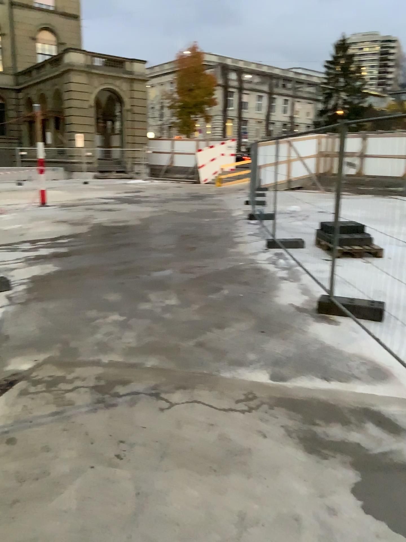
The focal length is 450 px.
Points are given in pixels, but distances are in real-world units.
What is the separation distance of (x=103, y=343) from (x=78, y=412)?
124 centimetres

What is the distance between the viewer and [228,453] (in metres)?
2.51

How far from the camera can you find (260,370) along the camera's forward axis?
360 centimetres

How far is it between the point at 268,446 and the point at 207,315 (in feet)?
7.60

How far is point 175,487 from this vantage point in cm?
223

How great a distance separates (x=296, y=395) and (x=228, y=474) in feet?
3.36

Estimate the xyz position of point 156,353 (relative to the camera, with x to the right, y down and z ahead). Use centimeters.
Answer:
(-40, 77, 389)

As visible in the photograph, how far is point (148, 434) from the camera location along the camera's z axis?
267cm

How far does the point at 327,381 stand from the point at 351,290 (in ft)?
5.57

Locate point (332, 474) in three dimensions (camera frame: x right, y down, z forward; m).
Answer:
(0.68, 1.10, 2.35)

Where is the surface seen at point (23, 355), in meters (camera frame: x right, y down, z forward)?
(-1.54, 0.78, 3.86)

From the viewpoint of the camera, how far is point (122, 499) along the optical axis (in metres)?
2.13

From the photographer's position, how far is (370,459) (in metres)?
2.49

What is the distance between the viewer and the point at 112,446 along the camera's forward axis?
8.31 ft

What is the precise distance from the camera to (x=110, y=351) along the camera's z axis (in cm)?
393

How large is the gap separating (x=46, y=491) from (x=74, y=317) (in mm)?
2684

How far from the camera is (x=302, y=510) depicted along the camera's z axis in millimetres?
2096
